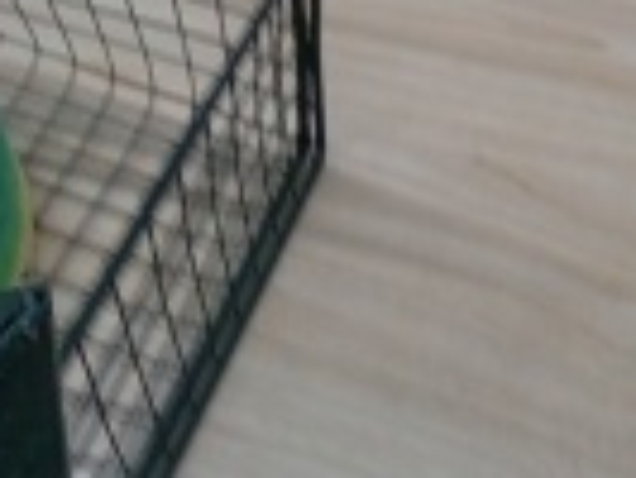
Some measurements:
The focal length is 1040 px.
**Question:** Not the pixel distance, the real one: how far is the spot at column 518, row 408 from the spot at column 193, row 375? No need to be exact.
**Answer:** Around 3 in

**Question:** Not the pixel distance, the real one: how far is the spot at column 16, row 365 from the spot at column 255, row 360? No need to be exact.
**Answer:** Around 7 in

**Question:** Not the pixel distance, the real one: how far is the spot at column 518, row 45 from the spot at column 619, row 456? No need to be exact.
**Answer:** Around 5 in

